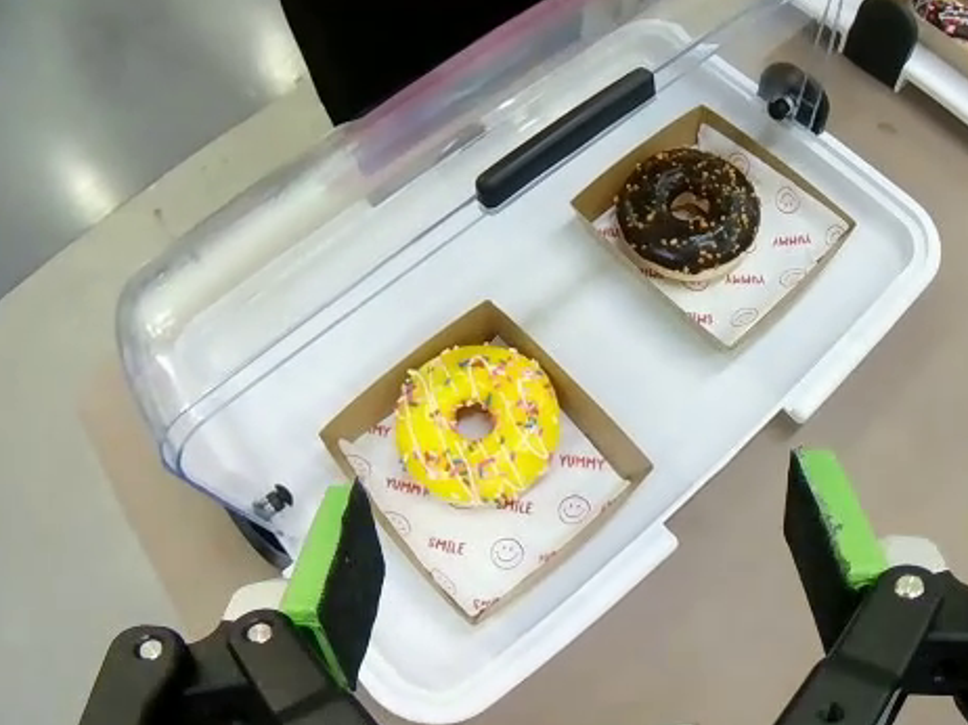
The width across the yellow donut works out to 9.1 cm.
The depth of the cardboard tray at [482, 323] is 45.5 cm.
Taking depth into account, the cardboard tray at [482, 323] and the yellow donut at [491, 470] are 9.5 cm apart.
